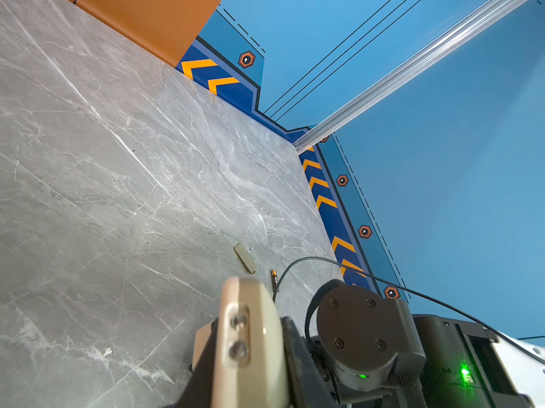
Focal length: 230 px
- Is the spot at pixel <433, 362> located more distant from the camera compared to the spot at pixel <168, 353>?
- Nope
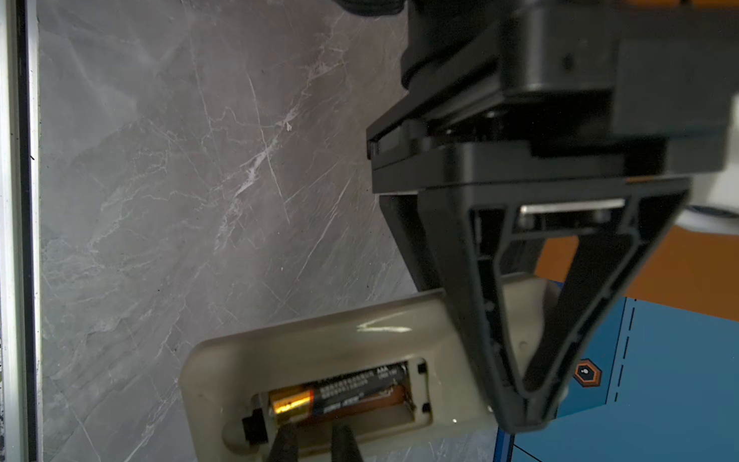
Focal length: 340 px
- Is the spot at pixel <173, 403> located more distant from the camera compared to the spot at pixel <19, 232>?
- Yep
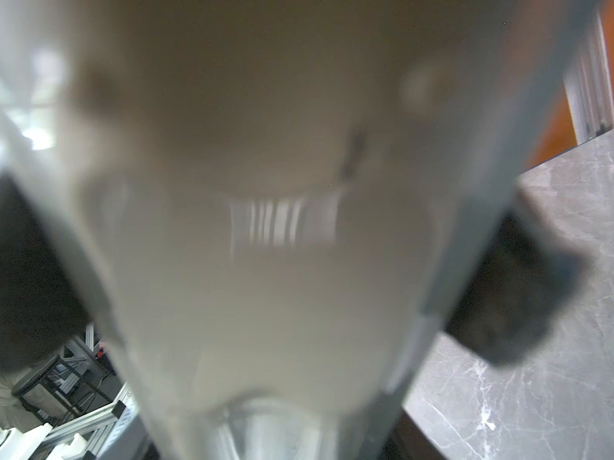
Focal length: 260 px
- Is the spot at pixel <358, 160> located more distant from the camera compared to the spot at pixel <444, 373>?
- Nope
